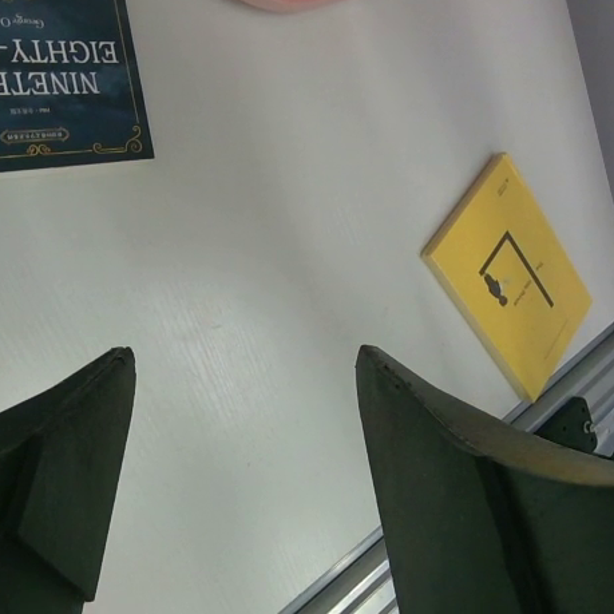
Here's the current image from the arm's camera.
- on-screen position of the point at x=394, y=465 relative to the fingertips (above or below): below
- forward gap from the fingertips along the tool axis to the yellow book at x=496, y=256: 28.1cm
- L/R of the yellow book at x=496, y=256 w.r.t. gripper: right
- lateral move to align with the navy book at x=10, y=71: left 13.8cm
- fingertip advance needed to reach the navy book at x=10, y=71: 21.1cm
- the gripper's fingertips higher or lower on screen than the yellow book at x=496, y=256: lower
